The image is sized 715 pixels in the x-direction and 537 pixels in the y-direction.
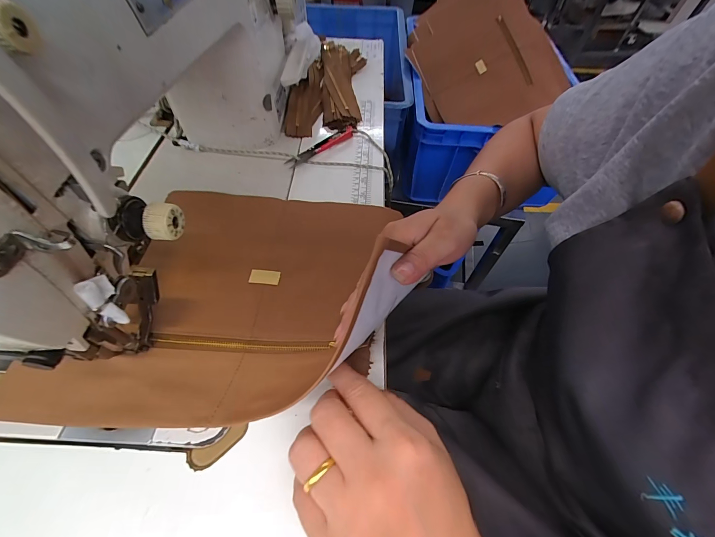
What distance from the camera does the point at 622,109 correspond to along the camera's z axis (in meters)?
0.250

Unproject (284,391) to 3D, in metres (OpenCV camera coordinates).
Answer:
(-0.050, 0.084, 0.210)

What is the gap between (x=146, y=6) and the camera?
0.565ft

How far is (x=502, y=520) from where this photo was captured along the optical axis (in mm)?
261

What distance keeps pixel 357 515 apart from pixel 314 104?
49.2 cm

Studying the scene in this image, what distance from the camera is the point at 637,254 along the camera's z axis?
8.09 inches

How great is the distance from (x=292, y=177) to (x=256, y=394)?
254 mm

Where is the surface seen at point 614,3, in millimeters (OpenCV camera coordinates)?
(1596, -1640, 1906)

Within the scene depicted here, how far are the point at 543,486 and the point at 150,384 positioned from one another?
0.359 metres

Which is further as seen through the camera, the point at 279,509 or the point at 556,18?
the point at 556,18

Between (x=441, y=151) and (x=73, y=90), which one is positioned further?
(x=441, y=151)

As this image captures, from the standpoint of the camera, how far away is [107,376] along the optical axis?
0.773 ft

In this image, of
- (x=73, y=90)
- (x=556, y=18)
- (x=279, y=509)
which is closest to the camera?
(x=73, y=90)

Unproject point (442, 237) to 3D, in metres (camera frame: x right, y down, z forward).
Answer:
(0.065, -0.024, 0.234)

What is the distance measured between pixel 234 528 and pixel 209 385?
47.4 centimetres

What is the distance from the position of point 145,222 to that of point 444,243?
191 millimetres

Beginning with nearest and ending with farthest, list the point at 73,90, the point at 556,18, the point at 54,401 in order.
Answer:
the point at 73,90
the point at 54,401
the point at 556,18

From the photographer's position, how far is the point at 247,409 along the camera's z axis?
201mm

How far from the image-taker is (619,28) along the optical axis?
6.360 feet

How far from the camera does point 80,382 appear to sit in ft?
0.761

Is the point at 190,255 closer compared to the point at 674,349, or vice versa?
the point at 674,349

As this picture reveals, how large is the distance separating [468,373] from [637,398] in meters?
0.252

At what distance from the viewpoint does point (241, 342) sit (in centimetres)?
25.4
